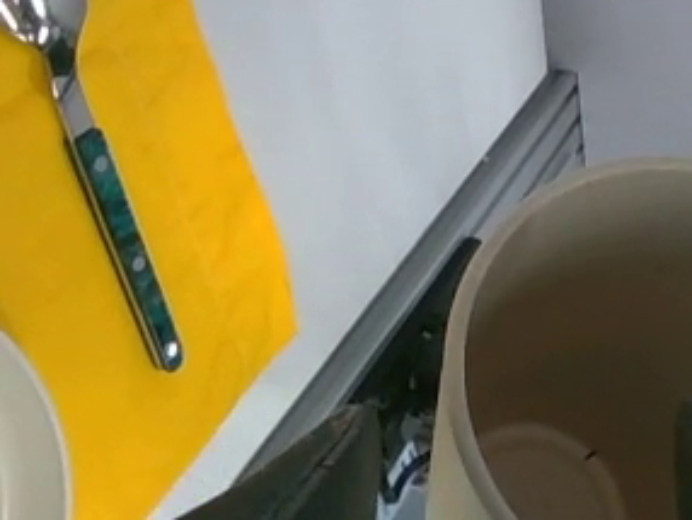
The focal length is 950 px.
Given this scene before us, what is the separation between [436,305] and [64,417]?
0.289 metres

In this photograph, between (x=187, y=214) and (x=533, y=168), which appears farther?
(x=533, y=168)

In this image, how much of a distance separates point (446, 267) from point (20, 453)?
1.111 feet

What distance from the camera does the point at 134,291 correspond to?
0.401 metres

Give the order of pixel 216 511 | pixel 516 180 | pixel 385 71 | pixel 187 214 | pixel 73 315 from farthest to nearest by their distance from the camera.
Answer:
pixel 516 180 > pixel 385 71 > pixel 187 214 > pixel 73 315 > pixel 216 511

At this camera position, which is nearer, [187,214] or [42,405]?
[42,405]

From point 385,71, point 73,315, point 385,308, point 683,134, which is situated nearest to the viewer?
point 73,315

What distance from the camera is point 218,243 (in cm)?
44.3

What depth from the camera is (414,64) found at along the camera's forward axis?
1.853 ft

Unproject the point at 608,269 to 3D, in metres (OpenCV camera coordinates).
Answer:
(0.055, 0.002, 0.195)

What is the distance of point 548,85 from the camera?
771 mm

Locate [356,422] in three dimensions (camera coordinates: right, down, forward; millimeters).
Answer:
(2, 23, 132)

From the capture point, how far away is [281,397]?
0.513m

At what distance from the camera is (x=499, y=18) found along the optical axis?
0.653 meters

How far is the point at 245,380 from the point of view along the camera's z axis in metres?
0.480

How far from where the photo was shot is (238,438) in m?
0.488

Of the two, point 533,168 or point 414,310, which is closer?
point 414,310

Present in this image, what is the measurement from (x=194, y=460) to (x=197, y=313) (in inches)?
2.88

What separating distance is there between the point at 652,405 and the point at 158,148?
0.244m

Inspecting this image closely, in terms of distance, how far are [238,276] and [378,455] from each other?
1.043ft

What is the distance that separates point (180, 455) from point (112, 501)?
41 millimetres

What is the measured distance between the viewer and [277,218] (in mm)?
478

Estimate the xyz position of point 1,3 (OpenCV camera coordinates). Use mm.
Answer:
(-108, -82, 328)
